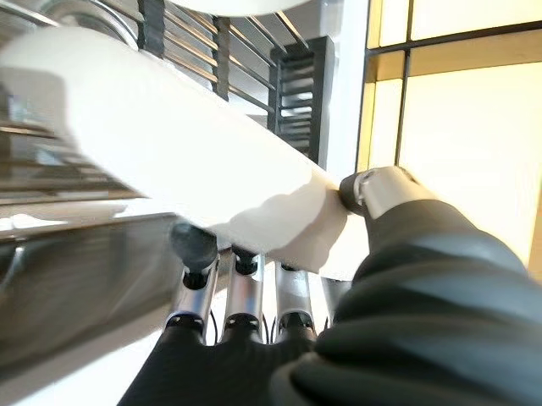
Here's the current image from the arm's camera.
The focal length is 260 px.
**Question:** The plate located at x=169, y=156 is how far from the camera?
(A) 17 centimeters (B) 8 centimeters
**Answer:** B

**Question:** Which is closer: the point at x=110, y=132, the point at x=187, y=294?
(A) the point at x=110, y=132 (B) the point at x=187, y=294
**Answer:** A

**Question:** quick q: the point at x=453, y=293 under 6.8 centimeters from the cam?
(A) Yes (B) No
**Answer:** A

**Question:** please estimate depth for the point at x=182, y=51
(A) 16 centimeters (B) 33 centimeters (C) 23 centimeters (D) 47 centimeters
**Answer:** C

